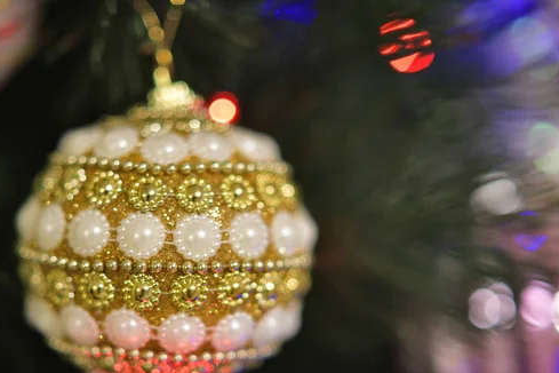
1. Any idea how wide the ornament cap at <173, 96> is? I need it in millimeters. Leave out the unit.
14
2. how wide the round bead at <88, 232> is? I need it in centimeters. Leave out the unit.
1.2
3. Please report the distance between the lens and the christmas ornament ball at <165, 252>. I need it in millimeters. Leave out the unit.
210
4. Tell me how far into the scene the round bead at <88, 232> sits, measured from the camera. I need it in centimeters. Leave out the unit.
21.1
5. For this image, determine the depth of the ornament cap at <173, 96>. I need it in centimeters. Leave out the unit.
23.6
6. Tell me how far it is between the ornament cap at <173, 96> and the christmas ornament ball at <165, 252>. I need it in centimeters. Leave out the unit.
5.2
